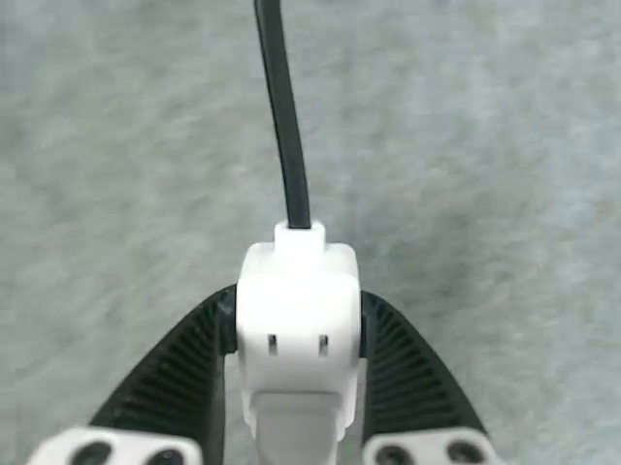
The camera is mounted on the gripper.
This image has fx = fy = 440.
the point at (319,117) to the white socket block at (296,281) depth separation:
3.3 inches
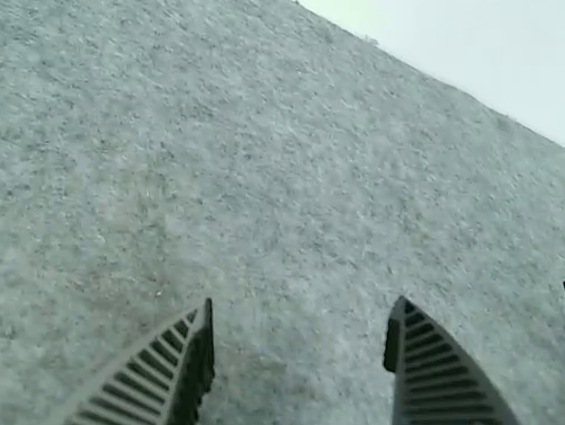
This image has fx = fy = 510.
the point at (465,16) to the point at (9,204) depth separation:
7.2 inches
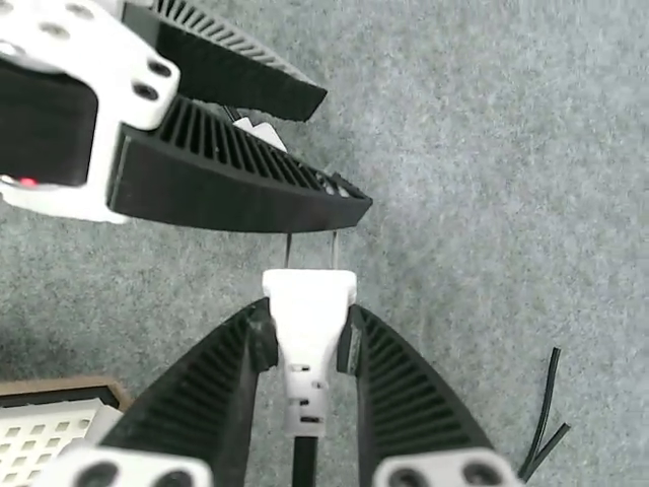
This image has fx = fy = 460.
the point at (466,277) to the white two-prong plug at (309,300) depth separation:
7.5 inches
